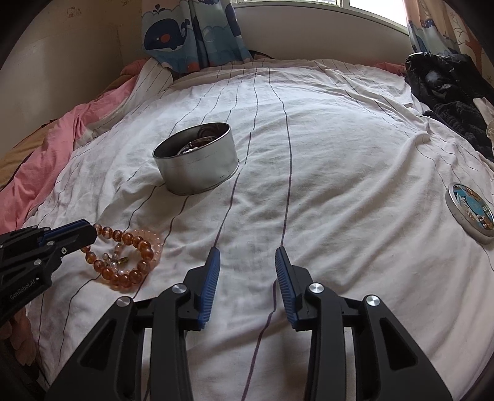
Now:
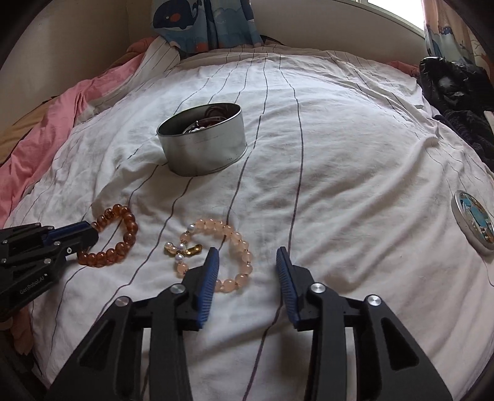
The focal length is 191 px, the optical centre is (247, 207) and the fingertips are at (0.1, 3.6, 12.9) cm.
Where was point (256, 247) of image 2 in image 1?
[250, 257]
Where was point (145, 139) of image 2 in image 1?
[142, 162]
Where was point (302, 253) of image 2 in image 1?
[293, 259]
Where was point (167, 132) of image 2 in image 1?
[162, 154]
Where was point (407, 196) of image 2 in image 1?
[397, 196]
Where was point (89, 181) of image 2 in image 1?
[91, 203]
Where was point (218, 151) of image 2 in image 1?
[211, 169]
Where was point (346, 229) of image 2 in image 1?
[335, 233]
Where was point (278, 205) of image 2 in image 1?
[269, 216]
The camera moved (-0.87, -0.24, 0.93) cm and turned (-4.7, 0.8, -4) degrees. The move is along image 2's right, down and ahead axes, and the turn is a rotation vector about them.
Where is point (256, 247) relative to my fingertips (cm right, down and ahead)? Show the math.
In image 1: (250, 257)
Lens distortion: small
With the camera's turn undone = (250, 257) rotated by (4.7, -0.8, 4) degrees = (244, 241)
Shift in x = 244 − 256 = -12 px
Pixels from centre = 244 − 247 = -3 px
Depth = (focal length × move right − pixels from centre × move ahead) ÷ shift = (191 × (-0.87) − (-3) × 0.93) ÷ (-12) = (-166.17 − (-2.79)) ÷ (-12) = -163.38 ÷ (-12) = 13.6 cm
Right of the camera = (x − centre x) × depth ÷ focal length = (256 − 247) × 13.6 ÷ 191 = 0.6 cm
Down from the camera = (y − centre y) × depth ÷ focal length = (247 − 207) × 13.6 ÷ 191 = 2.8 cm
Offset = (right, down, depth) − fingertips = (0.6, 2.8, 13.6) − (0.1, 3.6, 12.9) = (0.5, -0.8, 0.7) cm
Between the fingers? maybe
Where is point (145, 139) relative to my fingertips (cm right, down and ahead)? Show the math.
In image 1: (142, 162)
Lens distortion: too large to triangulate
Estimated depth ≈ 24.2 cm
Right of the camera ≈ -15.3 cm
Down from the camera ≈ -10.1 cm
Offset = (right, down, depth) − fingertips = (-15.3, -10.1, 24.2) − (0.1, 3.6, 12.9) = (-15.4, -13.7, 11.3) cm
Between the fingers? no
